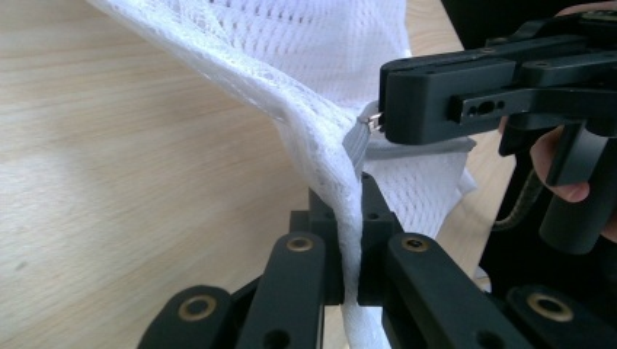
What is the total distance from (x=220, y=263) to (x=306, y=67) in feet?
0.383

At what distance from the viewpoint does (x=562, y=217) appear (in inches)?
6.42

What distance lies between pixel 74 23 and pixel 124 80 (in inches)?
0.98

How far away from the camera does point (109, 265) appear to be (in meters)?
0.102

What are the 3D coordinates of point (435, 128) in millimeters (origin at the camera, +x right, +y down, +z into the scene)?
(42, -15, 103)

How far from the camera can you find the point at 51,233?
0.094 metres

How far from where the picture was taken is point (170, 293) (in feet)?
0.365

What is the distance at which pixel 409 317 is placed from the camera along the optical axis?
6.7 cm

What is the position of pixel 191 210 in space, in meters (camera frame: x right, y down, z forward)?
(-0.047, 0.014, 0.125)

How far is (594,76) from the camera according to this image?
3.89 inches

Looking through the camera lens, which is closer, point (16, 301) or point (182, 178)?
point (16, 301)

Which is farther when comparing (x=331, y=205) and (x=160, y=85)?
(x=160, y=85)

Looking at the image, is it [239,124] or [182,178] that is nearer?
[182,178]

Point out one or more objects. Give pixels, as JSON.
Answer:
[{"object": "net", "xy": [348, 218]}]

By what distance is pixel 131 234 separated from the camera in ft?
0.356

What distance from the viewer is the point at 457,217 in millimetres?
304

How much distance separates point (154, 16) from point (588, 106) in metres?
0.134

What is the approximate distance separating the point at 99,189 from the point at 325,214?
0.257 feet
